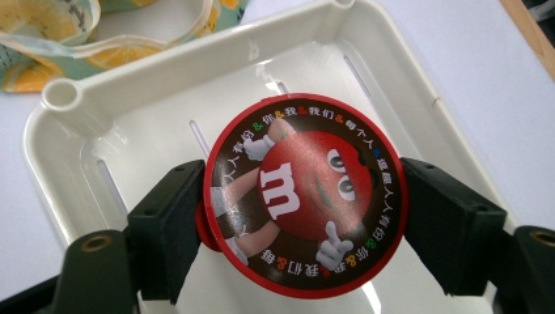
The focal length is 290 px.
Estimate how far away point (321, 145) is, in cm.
9.2
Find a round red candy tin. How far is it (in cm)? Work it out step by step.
Location: (306, 199)
Endpoints: (306, 94), (306, 297)
Apparent size = 297 - 94 = 203 px
True size ~ 6.2 cm
Depth = focal length * true size / apparent size = 290 * 6.2 / 203 = 8.9 cm
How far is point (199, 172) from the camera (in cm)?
8.9
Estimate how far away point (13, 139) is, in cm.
15.6
